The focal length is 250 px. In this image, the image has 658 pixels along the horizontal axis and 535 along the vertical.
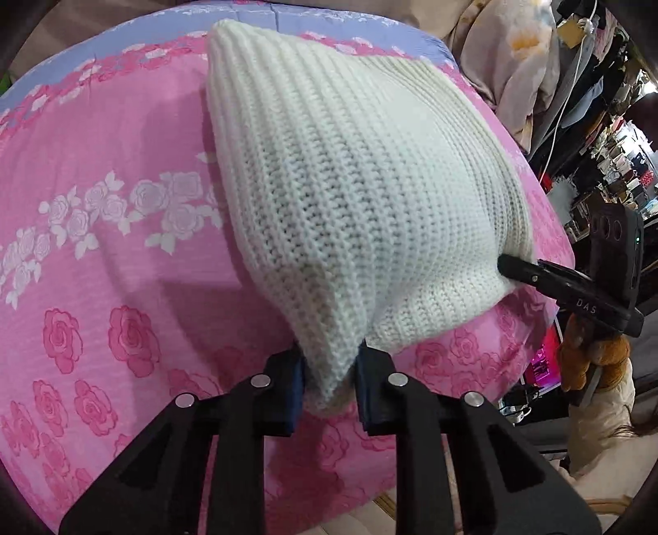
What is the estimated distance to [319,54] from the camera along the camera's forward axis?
0.364ft

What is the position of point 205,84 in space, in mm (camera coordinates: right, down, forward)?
(-115, -170, 167)

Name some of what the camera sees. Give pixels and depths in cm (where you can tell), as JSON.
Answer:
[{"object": "pink rose-print sheet", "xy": [103, 255]}, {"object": "small white knitted garment", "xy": [362, 198], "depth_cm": 9.7}, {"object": "knit", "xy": [473, 247], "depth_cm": 13.1}]

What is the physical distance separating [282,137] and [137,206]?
0.100m

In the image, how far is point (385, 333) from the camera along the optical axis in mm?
118

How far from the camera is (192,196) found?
0.133m

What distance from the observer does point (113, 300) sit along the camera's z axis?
0.097 meters

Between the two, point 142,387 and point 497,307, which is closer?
point 142,387

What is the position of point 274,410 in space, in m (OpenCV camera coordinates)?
(-0.016, 0.043, 0.066)

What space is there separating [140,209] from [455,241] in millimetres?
180

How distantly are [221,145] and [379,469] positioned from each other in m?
0.197

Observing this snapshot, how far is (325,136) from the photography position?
9.6 cm

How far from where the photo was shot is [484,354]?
6.66 inches

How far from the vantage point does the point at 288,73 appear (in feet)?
0.328

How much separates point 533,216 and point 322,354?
42.8 cm

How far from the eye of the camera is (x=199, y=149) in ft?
0.473

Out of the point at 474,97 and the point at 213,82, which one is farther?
the point at 474,97

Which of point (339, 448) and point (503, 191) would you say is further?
point (503, 191)
